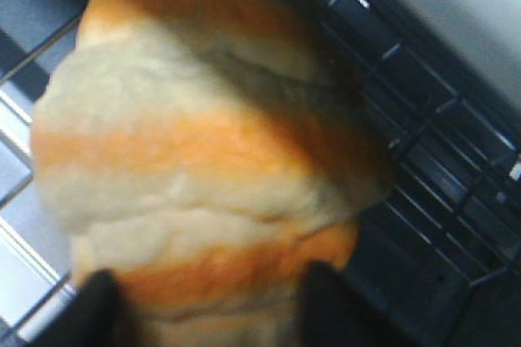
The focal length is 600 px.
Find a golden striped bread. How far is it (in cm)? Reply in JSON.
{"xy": [210, 155], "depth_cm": 10.8}
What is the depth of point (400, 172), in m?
0.24
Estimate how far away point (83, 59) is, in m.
0.13
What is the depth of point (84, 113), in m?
0.12
